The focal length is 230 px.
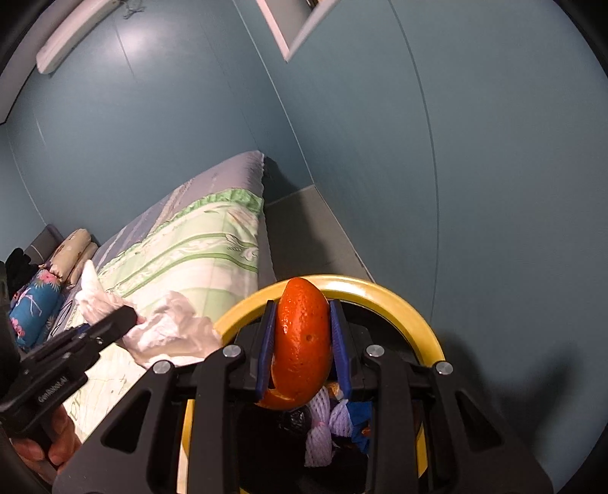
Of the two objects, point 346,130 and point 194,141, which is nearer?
point 346,130

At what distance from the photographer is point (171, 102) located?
1.211m

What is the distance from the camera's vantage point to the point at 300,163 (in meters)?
1.670

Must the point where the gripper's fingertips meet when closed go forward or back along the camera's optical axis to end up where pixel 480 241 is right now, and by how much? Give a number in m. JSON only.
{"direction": "forward", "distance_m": 0.059}

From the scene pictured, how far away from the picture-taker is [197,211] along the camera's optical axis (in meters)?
0.695

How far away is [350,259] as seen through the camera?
106.3 centimetres

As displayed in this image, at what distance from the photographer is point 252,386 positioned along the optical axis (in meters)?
0.063

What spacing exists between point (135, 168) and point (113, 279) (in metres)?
1.197

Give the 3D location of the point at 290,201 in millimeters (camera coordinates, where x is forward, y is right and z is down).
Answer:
(1741, -98, -344)

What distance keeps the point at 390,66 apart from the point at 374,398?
0.974 ft

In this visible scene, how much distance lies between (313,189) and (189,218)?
119.5 cm

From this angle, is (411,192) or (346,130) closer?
(411,192)

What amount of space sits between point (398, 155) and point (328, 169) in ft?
2.150

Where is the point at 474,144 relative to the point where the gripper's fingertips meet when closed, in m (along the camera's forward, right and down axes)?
(0.016, 0.144, -0.123)

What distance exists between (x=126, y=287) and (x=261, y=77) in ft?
4.810

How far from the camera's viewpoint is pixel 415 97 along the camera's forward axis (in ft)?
0.618

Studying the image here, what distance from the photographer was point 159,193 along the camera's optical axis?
1.571 m

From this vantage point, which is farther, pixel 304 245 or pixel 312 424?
pixel 304 245

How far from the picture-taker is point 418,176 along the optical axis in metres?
0.271

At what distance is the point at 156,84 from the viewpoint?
109.4 centimetres

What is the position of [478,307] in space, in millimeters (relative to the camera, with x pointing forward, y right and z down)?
(222, 217, 74)

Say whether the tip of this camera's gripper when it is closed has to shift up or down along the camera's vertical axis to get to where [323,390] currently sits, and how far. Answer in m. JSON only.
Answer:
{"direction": "down", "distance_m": 0.206}

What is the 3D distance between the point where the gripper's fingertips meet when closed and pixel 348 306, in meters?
0.125

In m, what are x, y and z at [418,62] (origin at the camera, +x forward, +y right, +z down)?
(0.148, 0.109, -0.175)

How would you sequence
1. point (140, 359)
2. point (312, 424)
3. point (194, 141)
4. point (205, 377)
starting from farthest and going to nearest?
point (194, 141)
point (312, 424)
point (140, 359)
point (205, 377)

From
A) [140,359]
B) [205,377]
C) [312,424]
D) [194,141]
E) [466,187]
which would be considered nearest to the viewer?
[205,377]

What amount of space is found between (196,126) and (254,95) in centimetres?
45.7
